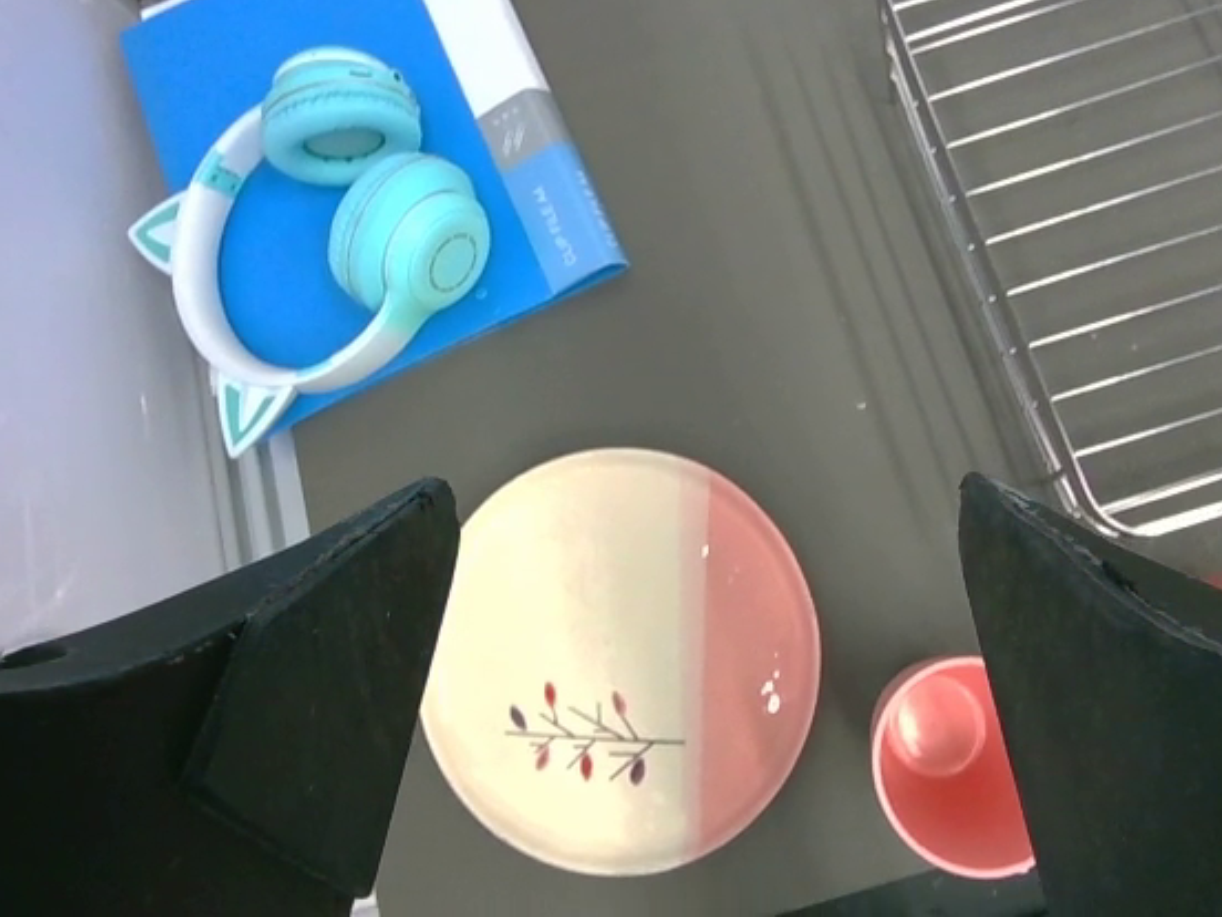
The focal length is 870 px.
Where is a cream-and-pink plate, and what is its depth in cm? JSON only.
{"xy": [625, 683], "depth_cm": 44.1}
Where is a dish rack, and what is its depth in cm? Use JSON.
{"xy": [1141, 58], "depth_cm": 49.3}
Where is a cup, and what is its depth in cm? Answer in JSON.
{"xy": [944, 782], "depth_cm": 40.3}
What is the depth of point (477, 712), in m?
0.444
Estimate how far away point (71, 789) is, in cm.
6.1
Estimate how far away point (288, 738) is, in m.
0.092
